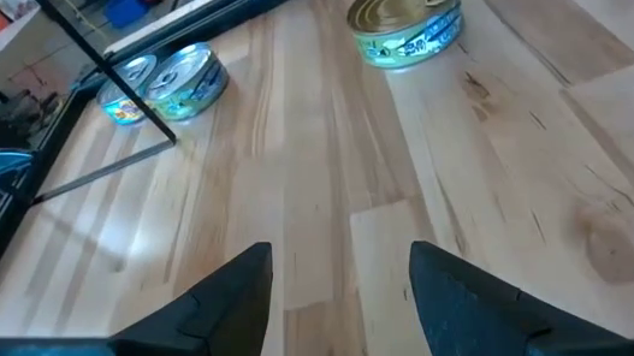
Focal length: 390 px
The gold-lidded tin at column 400, row 37 is placed, relative to the silver-lidded tin at column 135, row 70, to the right in this shot.
the gold-lidded tin at column 400, row 37 is the destination; in depth from the camera, the silver-lidded tin at column 135, row 70 goes closer
